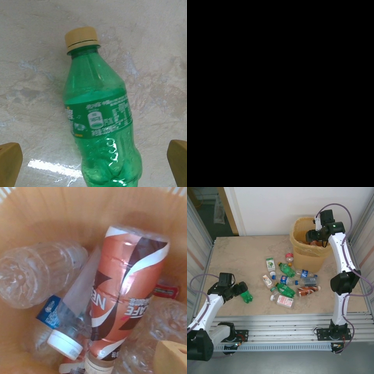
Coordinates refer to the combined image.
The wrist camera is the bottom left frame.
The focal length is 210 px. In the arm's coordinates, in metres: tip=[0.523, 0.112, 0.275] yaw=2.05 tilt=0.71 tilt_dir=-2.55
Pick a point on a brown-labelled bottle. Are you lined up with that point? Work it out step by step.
Brown-labelled bottle: at (125, 291)
Where the gripper would land if lowered straight down: (89, 335)
Error right in the image ≈ 0.034 m
Error up in the image ≈ 0.040 m
Image right, in the arm's axes = (cos(yaw), sin(yaw)) = (cos(2.05), sin(2.05)) = (-0.461, 0.887)
Image up, in the arm's axes = (-sin(yaw), cos(yaw)) = (-0.887, -0.461)
Move = error right × image right + error up × image up = 0.034 × (-0.461, 0.887) + 0.040 × (-0.887, -0.461) = (-0.051, 0.012) m
Goal = tip + move = (0.523, 0.112) + (-0.051, 0.012) = (0.472, 0.124) m
Distance to move = √((-0.051)² + 0.012²) = 0.052 m
Lined up (within 0.02 m)? 0.052 ≥ 0.02, so no
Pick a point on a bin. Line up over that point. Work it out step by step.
Bin: at (66, 205)
Where the gripper would land if lowered straight down: (89, 335)
Error right in the image ≈ -0.022 m
Error up in the image ≈ 0.134 m
Image right, in the arm's axes = (cos(yaw), sin(yaw)) = (cos(2.05), sin(2.05)) = (-0.461, 0.887)
Image up, in the arm's axes = (-sin(yaw), cos(yaw)) = (-0.887, -0.461)
Move = error right × image right + error up × image up = -0.022 × (-0.461, 0.887) + 0.134 × (-0.887, -0.461) = (-0.109, -0.081) m
Goal = tip + move = (0.523, 0.112) + (-0.109, -0.081) = (0.414, 0.031) m
Distance to move = √((-0.109)² + (-0.081)²) = 0.136 m
Lined up before the move (within 0.02 m)? 0.136 ≥ 0.02, so no
